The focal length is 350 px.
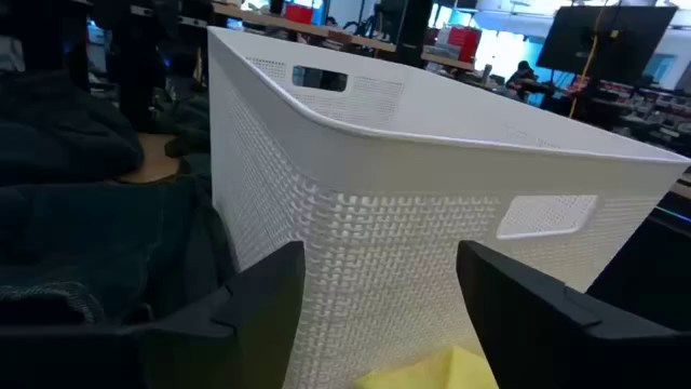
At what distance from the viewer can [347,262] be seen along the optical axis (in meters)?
0.15

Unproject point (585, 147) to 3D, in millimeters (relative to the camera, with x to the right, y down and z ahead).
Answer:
(211, -44, 309)

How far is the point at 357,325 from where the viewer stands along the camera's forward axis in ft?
0.59

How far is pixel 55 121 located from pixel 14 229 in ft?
0.66

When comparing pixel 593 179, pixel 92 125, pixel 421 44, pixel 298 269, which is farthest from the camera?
pixel 421 44

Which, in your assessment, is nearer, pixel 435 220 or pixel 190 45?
pixel 435 220

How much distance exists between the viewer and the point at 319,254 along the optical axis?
0.491 ft

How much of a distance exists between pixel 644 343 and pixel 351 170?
0.10m

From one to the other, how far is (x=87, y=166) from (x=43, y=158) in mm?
49

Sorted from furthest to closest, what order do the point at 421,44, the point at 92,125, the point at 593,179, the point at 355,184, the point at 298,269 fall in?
the point at 421,44 → the point at 92,125 → the point at 593,179 → the point at 355,184 → the point at 298,269

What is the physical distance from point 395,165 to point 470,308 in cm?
5.9

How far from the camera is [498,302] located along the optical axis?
0.08 metres

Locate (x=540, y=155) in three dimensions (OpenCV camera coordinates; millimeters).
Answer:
(90, -20, 164)

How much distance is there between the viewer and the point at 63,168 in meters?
0.40

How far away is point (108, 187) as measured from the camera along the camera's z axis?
0.31 metres

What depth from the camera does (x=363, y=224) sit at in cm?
14.6

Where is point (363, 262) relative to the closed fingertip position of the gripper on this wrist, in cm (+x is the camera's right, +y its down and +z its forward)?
(-0.4, 1.1, 4.9)

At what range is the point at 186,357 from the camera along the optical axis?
44 millimetres

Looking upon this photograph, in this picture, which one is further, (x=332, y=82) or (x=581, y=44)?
(x=581, y=44)

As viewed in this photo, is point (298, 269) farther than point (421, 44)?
No

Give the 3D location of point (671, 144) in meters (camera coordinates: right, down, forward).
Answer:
(1.885, -0.309, 2.028)

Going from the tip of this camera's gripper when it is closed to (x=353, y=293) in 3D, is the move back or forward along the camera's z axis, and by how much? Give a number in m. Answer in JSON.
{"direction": "forward", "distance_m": 0.057}

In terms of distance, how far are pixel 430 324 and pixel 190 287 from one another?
15.8cm

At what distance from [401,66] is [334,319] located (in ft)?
1.43

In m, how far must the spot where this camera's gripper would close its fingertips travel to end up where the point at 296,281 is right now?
0.03

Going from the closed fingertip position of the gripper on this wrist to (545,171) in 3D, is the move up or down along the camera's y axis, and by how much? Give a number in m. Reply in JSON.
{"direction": "up", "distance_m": 0.031}

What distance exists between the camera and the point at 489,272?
86 millimetres
